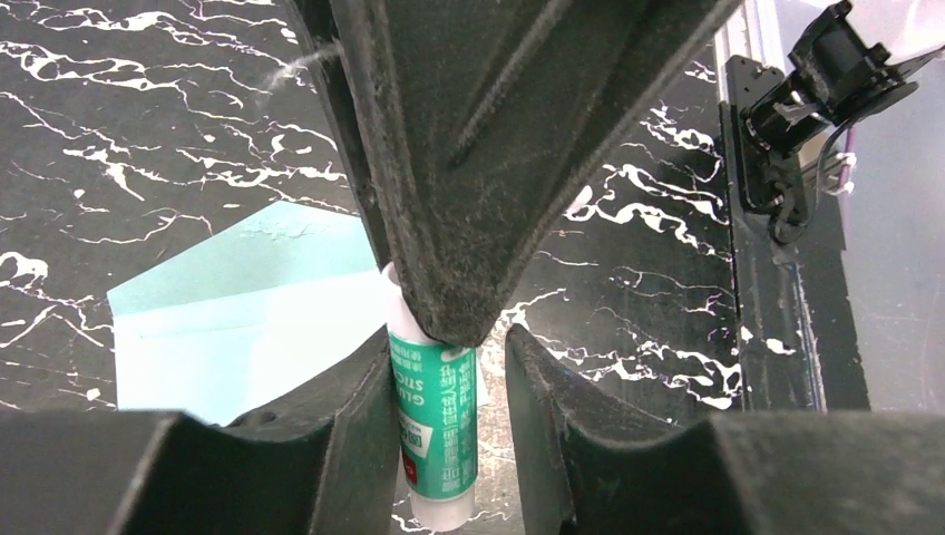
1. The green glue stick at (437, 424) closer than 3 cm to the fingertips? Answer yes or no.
No
